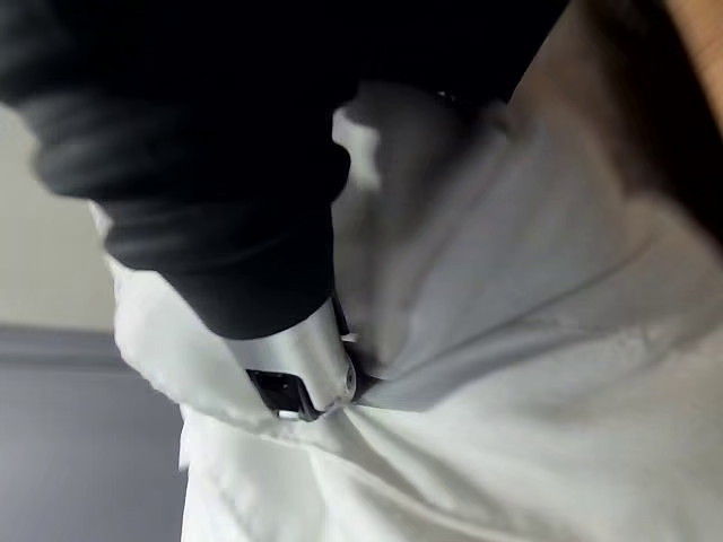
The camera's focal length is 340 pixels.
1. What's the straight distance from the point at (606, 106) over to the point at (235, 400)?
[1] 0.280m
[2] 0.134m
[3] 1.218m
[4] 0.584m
2
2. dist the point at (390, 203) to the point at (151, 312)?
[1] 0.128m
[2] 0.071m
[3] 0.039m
2
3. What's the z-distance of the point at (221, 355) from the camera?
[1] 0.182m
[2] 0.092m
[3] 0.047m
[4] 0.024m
2
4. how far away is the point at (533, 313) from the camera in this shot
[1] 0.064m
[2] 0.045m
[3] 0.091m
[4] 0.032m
3
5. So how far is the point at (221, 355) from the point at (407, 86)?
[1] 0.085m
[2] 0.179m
1
